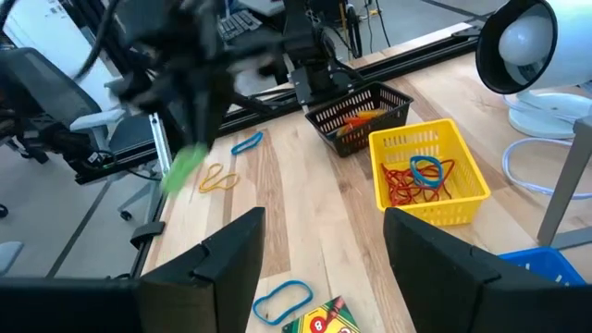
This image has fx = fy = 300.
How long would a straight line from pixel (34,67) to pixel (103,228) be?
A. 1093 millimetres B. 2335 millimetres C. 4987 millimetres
A
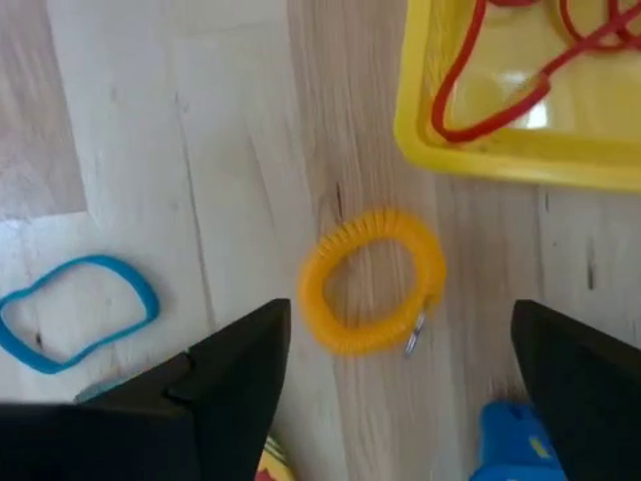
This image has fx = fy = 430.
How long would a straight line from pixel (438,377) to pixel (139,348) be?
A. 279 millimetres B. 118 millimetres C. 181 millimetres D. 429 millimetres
B
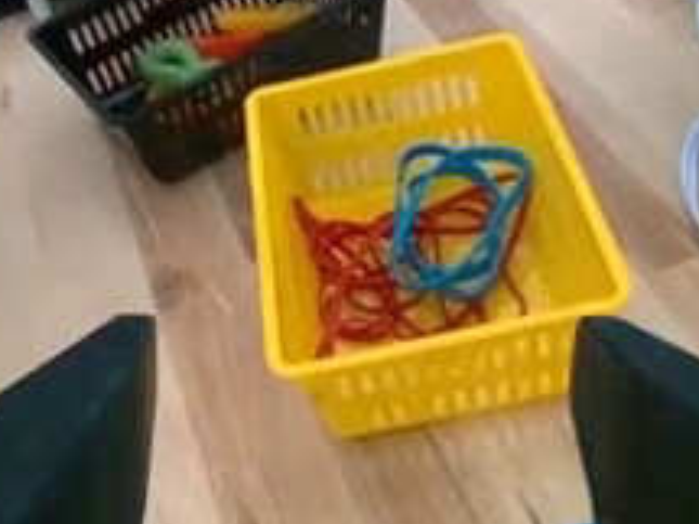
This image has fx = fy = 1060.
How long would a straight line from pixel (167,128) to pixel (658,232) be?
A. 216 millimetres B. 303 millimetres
A
